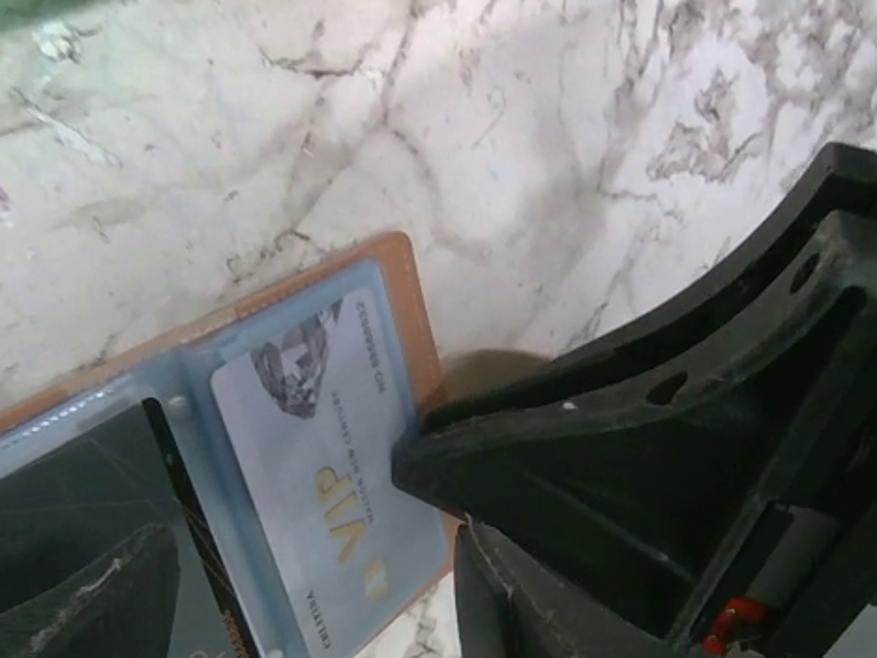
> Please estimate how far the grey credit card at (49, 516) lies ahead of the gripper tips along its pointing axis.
approx. 0.010 meters
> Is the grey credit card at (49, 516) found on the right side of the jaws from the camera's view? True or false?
false
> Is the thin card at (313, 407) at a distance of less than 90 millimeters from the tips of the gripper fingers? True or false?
true
